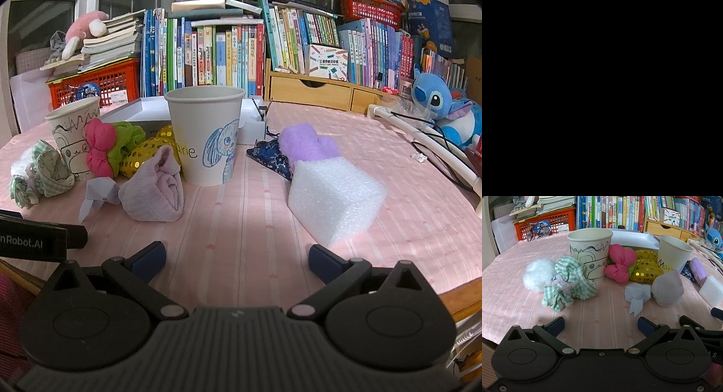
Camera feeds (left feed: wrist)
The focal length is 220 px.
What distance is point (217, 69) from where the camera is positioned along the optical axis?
0.583 meters

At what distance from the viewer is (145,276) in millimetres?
103

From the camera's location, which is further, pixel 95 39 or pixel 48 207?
pixel 95 39

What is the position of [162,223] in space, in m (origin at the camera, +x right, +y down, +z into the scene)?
(-0.061, 0.026, 0.174)

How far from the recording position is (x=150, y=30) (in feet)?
1.541

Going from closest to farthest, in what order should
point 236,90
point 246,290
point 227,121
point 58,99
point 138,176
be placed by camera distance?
point 246,290 → point 138,176 → point 227,121 → point 236,90 → point 58,99

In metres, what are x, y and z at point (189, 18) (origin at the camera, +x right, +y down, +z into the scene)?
(-0.137, -0.486, 0.482)

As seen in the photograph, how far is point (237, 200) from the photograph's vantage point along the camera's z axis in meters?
0.202

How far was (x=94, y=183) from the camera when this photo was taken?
0.546ft

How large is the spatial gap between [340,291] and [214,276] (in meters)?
0.089

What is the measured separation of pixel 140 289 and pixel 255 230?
0.383 ft

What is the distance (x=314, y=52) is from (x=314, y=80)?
0.278 ft

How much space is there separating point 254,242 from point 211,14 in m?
0.619

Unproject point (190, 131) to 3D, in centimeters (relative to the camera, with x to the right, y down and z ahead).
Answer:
(-4.1, -5.2, 18.4)

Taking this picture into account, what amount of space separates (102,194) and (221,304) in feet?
0.429

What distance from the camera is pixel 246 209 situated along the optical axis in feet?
0.632

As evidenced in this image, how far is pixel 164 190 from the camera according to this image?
0.161 meters

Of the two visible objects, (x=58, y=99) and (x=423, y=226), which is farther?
(x=58, y=99)

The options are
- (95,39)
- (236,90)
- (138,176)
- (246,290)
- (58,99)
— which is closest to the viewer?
(246,290)

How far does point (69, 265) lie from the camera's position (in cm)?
7.0

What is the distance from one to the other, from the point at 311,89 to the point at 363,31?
0.266 meters

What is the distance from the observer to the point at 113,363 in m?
0.033
